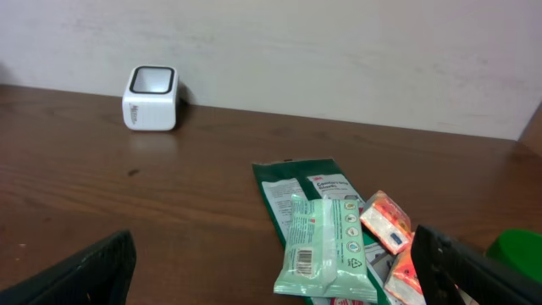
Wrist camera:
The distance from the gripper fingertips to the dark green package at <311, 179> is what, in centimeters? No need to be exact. 31 cm
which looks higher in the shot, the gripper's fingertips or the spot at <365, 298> the gripper's fingertips
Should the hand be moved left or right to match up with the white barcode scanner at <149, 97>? left
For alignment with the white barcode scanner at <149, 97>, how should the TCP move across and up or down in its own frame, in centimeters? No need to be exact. left 21 cm, down 4 cm
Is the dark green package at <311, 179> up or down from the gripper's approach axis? down
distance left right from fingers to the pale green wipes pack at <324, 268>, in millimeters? right 49 mm
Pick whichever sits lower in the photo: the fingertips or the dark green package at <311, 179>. the fingertips
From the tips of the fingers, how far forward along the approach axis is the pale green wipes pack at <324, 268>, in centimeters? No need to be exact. 11 cm
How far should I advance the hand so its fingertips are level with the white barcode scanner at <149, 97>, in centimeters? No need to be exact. 39 cm
